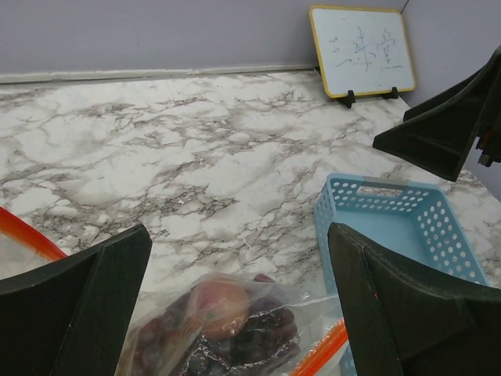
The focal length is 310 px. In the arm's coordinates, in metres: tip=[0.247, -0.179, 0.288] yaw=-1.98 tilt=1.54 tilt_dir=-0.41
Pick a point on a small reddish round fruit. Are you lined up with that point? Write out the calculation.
Small reddish round fruit: pixel (218, 303)
Where the gripper would land if lowered vertically: (209, 309)
Offset right in the image ≈ 0.007 m
Offset up in the image ≈ 0.006 m
Image right, in the arm's axes = (cos(yaw), sin(yaw)) = (cos(-1.98), sin(-1.98)) = (-0.398, -0.917)
Image up, in the arm's axes = (-sin(yaw), cos(yaw)) = (0.917, -0.398)
Move = offset right × image right + offset up × image up = 0.007 × (-0.398, -0.917) + 0.006 × (0.917, -0.398) = (0.003, -0.009) m
Target = tip + move = (0.247, -0.179) + (0.003, -0.009) = (0.250, -0.188) m
Length of the move = √(0.003² + (-0.009)²) = 0.009 m
Lined up (within 0.02 m)? 0.009 < 0.02, so yes
